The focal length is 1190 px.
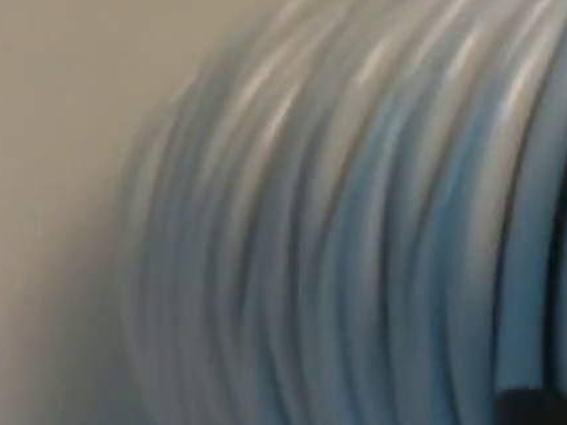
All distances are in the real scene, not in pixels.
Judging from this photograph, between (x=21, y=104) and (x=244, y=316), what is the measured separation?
0.097 m

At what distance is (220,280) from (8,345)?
86 mm

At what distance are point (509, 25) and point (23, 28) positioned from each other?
127mm

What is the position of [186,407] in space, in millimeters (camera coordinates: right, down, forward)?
(-15, 31, 196)

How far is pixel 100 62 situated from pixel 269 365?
0.359 feet

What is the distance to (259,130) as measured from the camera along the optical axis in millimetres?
169

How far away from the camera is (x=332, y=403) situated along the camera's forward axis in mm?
144

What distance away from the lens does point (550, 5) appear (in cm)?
13.9

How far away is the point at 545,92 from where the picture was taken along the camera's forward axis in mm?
130

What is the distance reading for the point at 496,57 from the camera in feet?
0.452

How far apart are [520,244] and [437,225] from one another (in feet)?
0.036

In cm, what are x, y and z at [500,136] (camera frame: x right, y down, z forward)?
(2.4, -0.8, 12.9)

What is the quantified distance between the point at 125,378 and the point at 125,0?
0.257 ft

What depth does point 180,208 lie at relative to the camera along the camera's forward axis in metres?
0.187

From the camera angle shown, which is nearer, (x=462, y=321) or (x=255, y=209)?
(x=462, y=321)

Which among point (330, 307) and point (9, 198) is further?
point (9, 198)

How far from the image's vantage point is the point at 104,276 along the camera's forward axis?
25.0 centimetres

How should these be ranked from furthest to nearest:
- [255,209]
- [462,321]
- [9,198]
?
[9,198]
[255,209]
[462,321]

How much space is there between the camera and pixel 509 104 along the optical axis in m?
0.130

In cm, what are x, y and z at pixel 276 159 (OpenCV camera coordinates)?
(-0.1, -0.7, 16.2)

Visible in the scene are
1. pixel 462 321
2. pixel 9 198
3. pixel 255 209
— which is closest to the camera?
pixel 462 321

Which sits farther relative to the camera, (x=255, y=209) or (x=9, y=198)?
(x=9, y=198)

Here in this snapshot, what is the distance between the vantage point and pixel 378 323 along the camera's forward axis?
0.138 meters
